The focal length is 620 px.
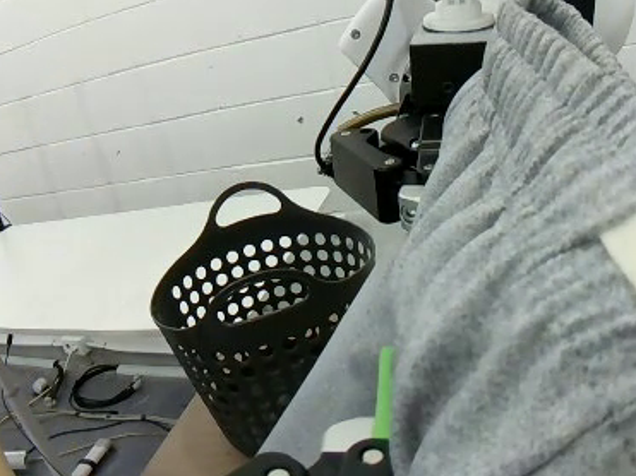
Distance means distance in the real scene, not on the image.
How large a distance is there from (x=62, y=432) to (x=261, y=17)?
1.57 m

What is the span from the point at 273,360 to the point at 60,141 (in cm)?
169.6

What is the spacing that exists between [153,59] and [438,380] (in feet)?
6.04

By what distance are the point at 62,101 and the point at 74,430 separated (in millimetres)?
1155

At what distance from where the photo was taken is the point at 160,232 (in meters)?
1.33

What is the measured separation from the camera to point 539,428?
0.08m

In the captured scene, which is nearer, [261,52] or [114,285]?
[114,285]

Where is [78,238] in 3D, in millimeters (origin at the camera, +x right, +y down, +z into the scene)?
(-573, 8, 1410)

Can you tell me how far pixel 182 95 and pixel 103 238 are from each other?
2.019ft

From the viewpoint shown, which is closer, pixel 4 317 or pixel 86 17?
pixel 4 317

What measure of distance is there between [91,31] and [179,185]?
569 millimetres

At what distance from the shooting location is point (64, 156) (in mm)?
1992

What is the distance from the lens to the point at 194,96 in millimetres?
1789

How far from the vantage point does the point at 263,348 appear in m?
0.55

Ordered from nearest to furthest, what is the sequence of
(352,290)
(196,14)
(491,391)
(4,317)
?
(491,391)
(352,290)
(4,317)
(196,14)

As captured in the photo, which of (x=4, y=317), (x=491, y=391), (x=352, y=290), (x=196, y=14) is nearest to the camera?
(x=491, y=391)

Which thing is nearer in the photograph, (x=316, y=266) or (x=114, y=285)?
(x=316, y=266)

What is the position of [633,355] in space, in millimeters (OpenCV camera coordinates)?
(40, 15, 71)

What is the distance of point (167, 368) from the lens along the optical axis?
2194 millimetres

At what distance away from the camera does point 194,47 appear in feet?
5.69

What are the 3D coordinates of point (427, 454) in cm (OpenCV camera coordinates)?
(1.7, 3.3, 9.0)

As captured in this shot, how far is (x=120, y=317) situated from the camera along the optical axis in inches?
39.84

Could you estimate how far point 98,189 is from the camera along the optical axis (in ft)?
6.60
